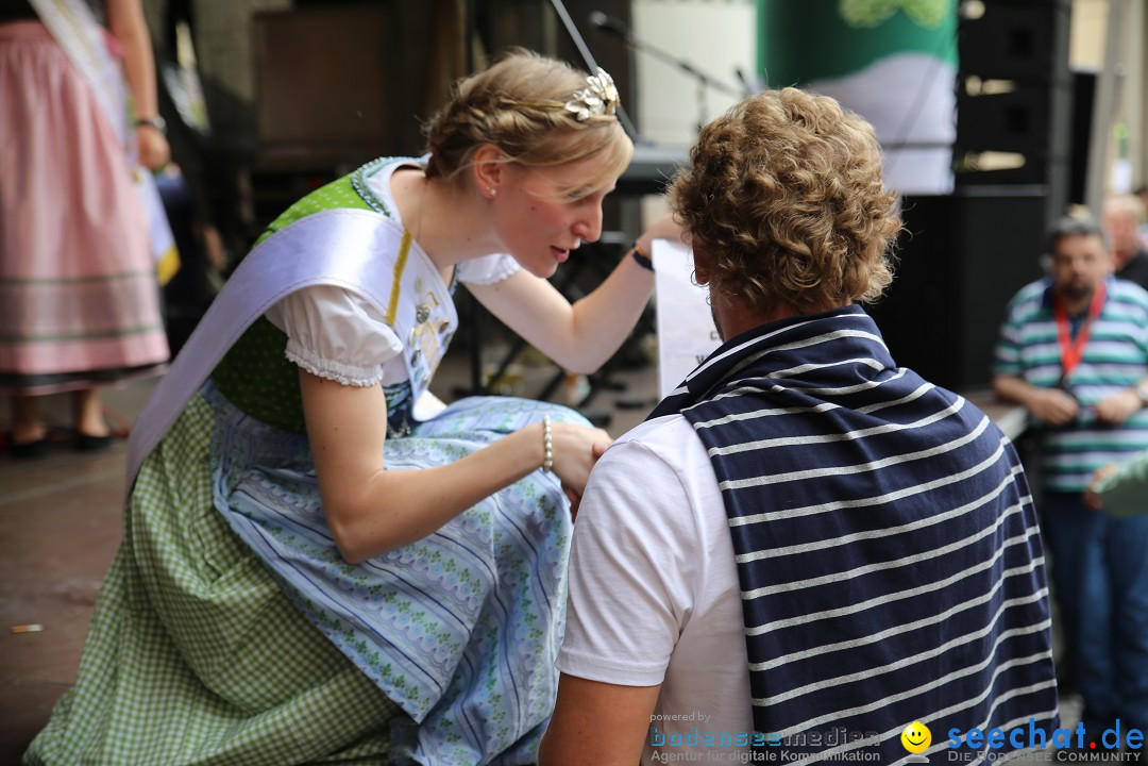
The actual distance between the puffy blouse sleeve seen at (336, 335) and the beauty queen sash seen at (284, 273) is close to 12cm.
